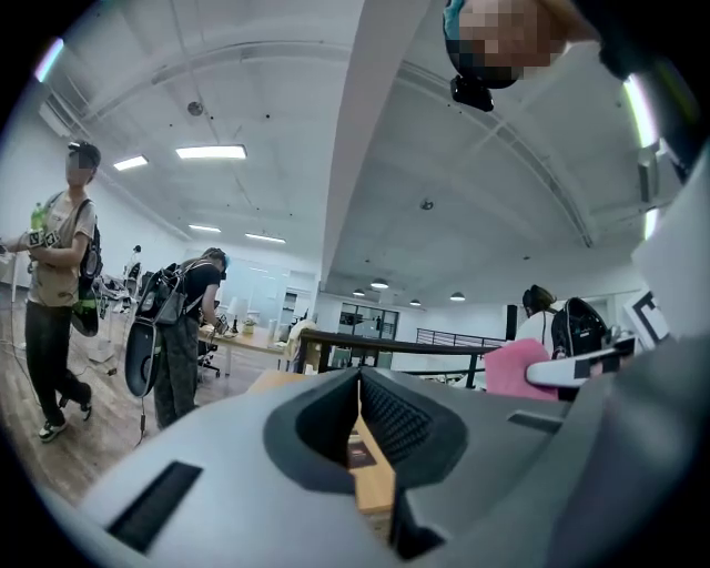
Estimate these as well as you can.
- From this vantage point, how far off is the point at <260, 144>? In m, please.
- Measured from the camera, the point at <260, 144> is 2.1 meters away.
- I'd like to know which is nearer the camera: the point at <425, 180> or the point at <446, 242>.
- Of the point at <425, 180> and the point at <446, 242>, the shallower in depth is the point at <425, 180>.
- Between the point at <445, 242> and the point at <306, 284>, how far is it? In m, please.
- The actual distance between the point at <306, 284> and the point at <445, 242> is close to 4.3 meters.
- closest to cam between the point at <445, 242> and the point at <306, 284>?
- Comparing the point at <445, 242> and the point at <306, 284>, the smaller distance from the camera belongs to the point at <445, 242>.
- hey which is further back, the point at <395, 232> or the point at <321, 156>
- For the point at <395, 232> versus the point at <321, 156>, the deeper object is the point at <395, 232>.
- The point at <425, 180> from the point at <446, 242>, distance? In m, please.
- The point at <425, 180> and the point at <446, 242> are 1.9 meters apart.
